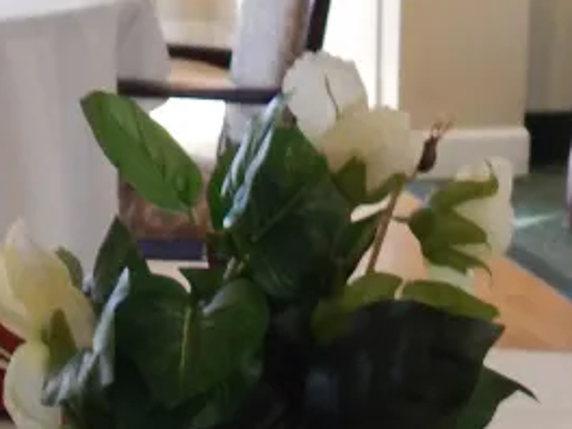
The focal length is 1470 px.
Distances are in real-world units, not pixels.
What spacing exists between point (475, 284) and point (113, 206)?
1.71 meters

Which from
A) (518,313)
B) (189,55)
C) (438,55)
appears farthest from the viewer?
(438,55)

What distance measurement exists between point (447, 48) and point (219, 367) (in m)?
3.76

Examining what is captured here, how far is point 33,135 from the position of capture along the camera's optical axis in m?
2.03

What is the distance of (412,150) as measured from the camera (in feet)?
1.63

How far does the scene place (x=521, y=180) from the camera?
4220 millimetres

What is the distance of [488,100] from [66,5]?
228cm

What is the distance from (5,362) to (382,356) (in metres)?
0.16

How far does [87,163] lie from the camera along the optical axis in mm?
2183

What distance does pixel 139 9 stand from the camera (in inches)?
91.4

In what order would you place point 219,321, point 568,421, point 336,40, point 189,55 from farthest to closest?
point 336,40
point 189,55
point 568,421
point 219,321

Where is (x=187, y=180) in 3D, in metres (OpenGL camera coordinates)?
(-0.04, 0.01, -0.52)

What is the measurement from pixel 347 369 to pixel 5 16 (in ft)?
5.33

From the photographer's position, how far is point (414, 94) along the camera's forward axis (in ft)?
13.7

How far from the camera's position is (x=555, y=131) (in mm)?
4439

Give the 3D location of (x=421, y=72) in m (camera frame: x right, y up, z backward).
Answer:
(0.37, 0.39, -4.14)

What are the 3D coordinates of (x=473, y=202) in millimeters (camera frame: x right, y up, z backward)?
(65, 4, -522)

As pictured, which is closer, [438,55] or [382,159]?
[382,159]

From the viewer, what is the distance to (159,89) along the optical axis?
2.30m

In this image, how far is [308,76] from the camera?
19.9 inches

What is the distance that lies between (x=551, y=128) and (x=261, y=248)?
159 inches

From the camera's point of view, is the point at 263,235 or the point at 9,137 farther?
the point at 9,137

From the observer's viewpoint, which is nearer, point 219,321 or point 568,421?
point 219,321
